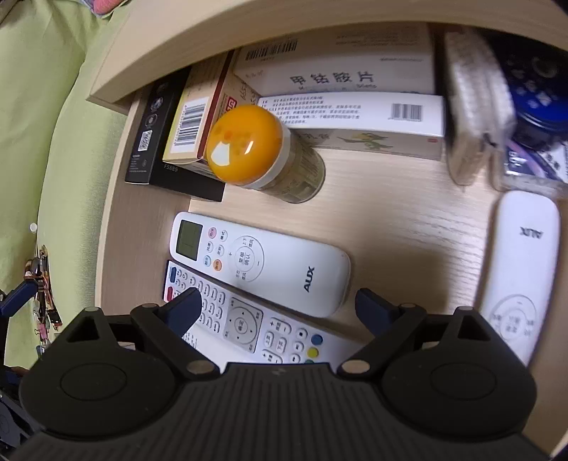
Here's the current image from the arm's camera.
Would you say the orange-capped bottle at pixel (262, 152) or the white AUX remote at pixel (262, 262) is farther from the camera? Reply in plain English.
Probably the white AUX remote.
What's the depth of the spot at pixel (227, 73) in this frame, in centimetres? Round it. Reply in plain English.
Its depth is about 14 cm.
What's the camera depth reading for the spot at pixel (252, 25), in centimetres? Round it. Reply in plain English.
Close to 8 cm.
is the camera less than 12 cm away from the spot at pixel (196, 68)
no
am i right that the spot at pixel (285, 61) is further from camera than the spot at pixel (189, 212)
no
